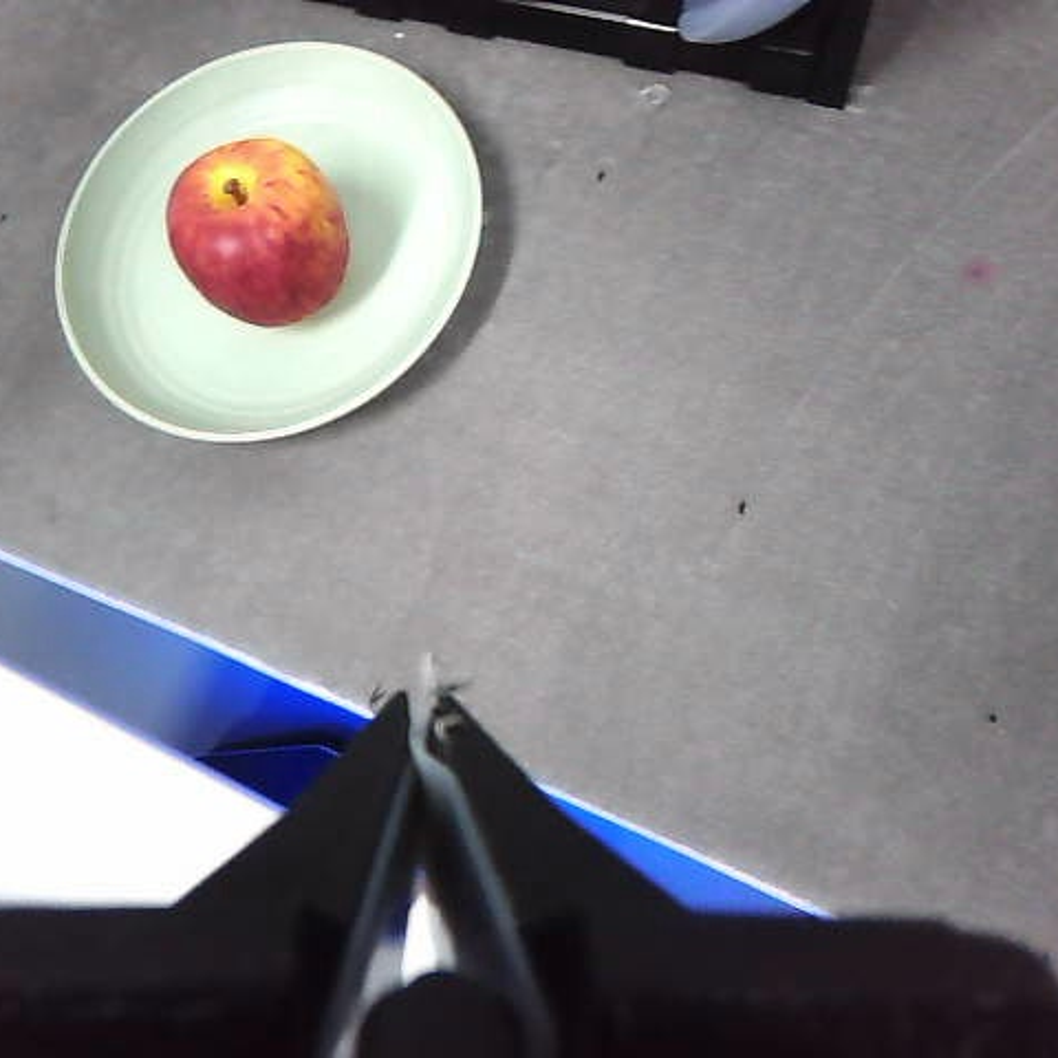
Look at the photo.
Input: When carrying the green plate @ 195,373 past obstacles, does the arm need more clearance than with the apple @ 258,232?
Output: Yes.
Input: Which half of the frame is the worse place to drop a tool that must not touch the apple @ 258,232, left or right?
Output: Left.
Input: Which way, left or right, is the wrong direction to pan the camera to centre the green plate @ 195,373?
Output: Right.
